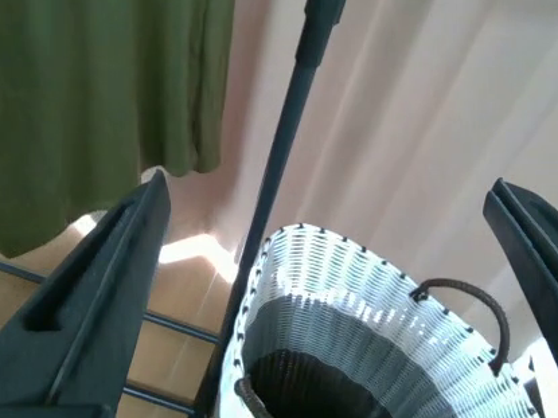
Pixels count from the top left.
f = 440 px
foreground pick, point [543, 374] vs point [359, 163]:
Point [359, 163].
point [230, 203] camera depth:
97.9 cm.
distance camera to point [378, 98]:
73.0 cm.
